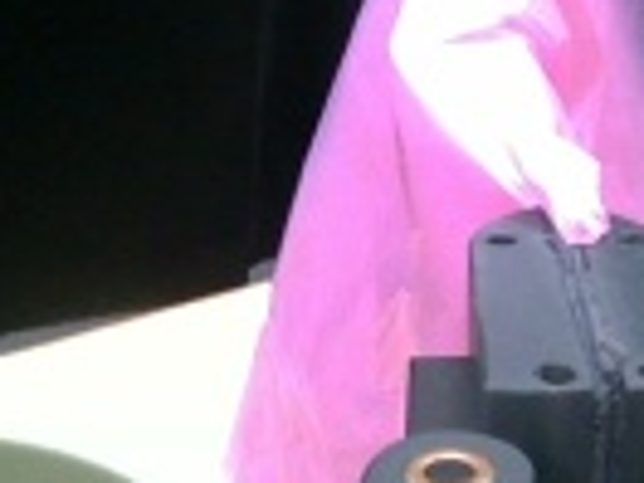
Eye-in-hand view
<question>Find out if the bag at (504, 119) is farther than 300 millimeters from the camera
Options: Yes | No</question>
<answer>No</answer>
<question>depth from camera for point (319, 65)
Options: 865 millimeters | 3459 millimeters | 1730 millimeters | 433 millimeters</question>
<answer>1730 millimeters</answer>
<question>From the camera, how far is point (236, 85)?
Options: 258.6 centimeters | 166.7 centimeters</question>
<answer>166.7 centimeters</answer>
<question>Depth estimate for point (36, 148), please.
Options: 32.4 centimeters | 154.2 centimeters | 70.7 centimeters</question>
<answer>154.2 centimeters</answer>
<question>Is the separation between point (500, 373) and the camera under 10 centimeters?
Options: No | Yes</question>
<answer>Yes</answer>
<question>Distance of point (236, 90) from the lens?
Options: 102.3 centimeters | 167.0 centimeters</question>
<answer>167.0 centimeters</answer>
